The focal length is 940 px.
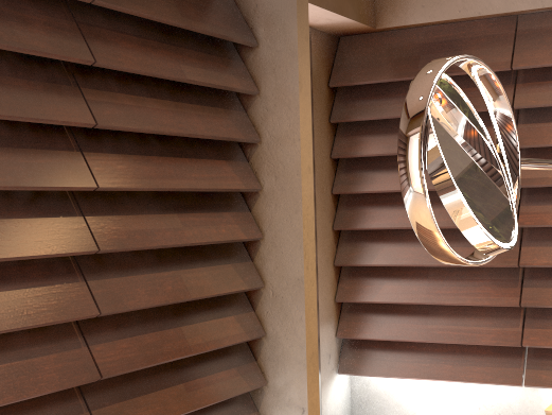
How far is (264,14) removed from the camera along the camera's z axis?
12.1 feet

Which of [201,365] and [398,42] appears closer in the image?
[201,365]

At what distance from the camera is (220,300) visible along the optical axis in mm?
3565

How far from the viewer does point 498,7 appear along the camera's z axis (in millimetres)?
4593

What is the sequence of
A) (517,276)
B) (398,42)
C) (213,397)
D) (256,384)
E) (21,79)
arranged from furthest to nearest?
1. (398,42)
2. (517,276)
3. (256,384)
4. (213,397)
5. (21,79)

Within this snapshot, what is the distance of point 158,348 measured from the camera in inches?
123

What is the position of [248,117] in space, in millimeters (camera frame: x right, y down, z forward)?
(-109, -358, 3723)

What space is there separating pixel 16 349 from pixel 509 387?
2841 mm

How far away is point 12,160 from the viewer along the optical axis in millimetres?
2585

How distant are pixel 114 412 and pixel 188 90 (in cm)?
118

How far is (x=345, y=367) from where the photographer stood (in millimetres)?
4955

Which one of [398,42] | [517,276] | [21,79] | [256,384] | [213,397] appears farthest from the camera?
[398,42]

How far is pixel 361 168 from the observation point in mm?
4955

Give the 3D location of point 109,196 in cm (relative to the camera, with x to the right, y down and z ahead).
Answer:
(-53, -3, 303)

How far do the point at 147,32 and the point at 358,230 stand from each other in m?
2.12

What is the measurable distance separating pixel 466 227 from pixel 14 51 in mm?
2051

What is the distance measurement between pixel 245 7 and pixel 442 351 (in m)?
2.07

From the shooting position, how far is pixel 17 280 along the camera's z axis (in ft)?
8.64

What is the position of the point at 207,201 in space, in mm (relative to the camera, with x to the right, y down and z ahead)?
(-256, -24, 3497)

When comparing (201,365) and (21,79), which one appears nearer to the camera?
(21,79)

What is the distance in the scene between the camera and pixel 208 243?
3.37 m

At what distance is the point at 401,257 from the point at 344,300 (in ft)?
1.27

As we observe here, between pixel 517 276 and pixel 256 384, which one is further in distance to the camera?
pixel 517 276
